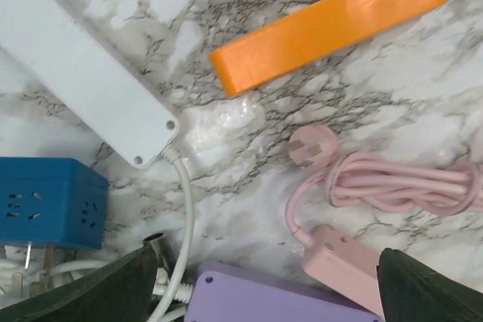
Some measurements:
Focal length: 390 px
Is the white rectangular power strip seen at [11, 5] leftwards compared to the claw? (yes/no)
yes
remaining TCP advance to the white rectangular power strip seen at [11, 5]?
19.0 cm
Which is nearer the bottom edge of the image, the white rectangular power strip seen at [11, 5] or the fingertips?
the fingertips
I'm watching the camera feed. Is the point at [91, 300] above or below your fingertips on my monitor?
below
